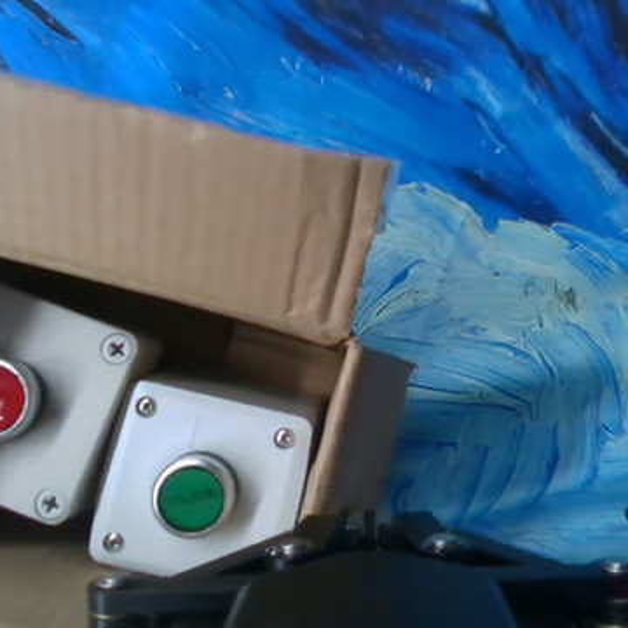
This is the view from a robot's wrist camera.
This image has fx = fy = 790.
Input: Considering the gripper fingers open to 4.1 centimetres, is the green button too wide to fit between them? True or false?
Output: false
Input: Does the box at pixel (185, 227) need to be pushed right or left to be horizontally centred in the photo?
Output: right
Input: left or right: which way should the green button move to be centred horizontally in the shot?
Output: right
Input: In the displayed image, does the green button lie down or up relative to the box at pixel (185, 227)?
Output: down
